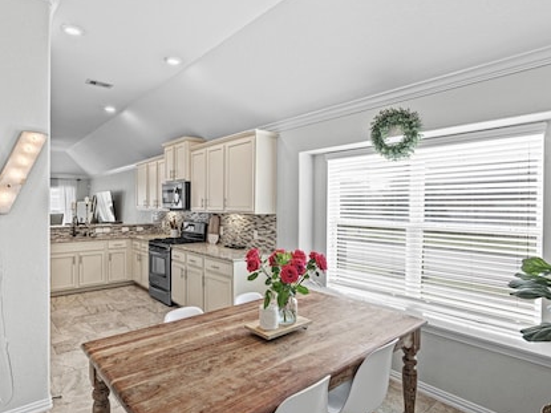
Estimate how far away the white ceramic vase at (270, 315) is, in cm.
184.3
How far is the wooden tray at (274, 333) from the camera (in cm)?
186.1
